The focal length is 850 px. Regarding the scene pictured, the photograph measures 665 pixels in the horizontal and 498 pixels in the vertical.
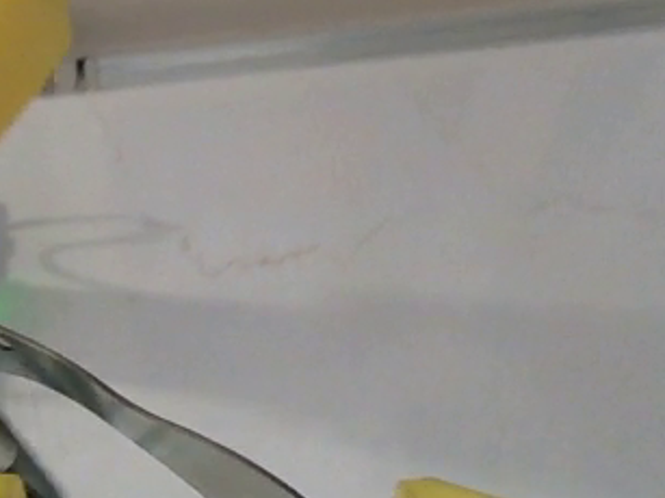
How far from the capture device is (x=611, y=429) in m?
0.546

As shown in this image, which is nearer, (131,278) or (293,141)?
(131,278)

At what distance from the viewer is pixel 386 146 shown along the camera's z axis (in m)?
0.680

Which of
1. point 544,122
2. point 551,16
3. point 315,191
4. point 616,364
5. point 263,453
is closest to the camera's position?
point 263,453

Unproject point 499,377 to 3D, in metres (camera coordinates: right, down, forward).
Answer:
(0.102, 0.080, 0.560)

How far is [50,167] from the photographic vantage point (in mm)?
634

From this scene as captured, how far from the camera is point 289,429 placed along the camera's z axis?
0.523m

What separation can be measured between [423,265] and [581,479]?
16.9 centimetres

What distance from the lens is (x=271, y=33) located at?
0.816 metres

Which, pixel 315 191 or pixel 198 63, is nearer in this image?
pixel 315 191

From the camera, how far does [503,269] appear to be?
0.615 meters

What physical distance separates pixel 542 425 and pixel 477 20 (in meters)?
0.438

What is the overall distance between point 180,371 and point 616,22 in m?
0.559

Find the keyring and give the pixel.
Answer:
(159, 483)

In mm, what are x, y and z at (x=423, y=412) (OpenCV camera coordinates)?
(54, 100, 540)

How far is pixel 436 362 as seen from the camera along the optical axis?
0.563 metres

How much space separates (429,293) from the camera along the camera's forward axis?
23.45 inches

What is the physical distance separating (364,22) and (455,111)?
17.5cm
